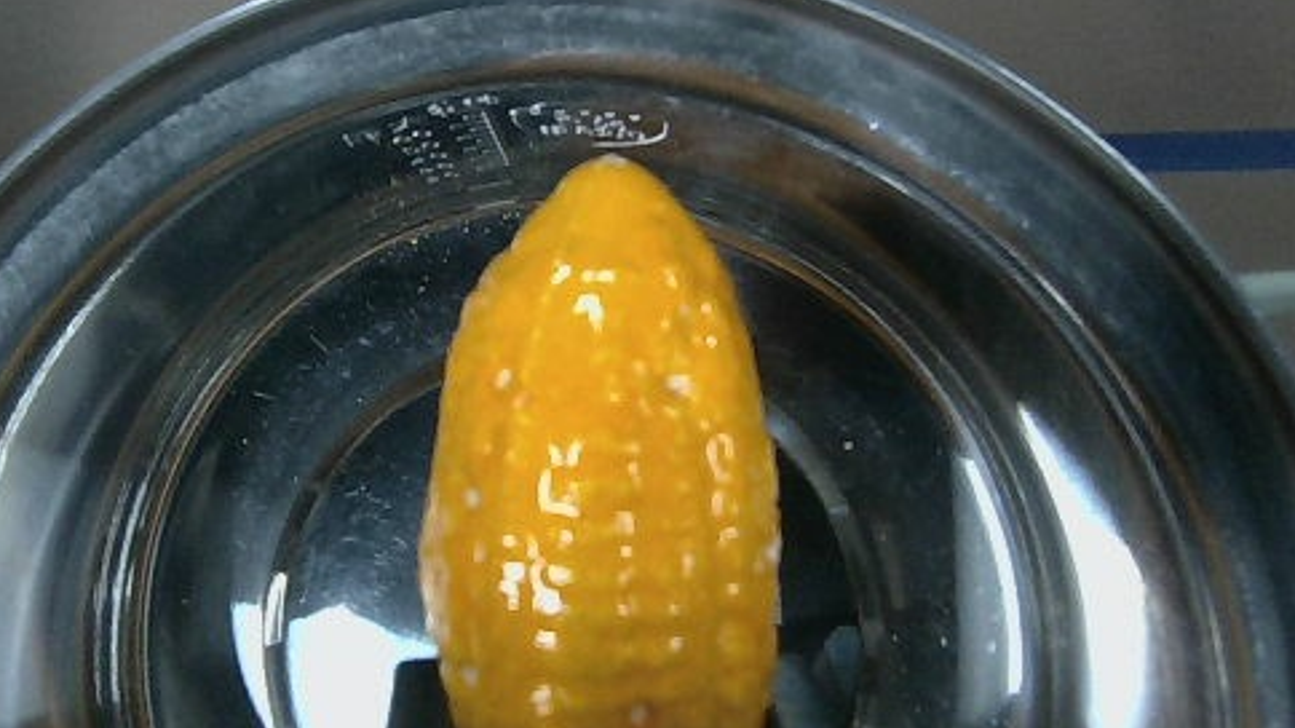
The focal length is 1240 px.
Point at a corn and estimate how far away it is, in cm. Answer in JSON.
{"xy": [600, 504], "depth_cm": 14.3}
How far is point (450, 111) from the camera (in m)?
0.22
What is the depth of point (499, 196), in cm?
24.5
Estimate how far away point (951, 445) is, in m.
0.24
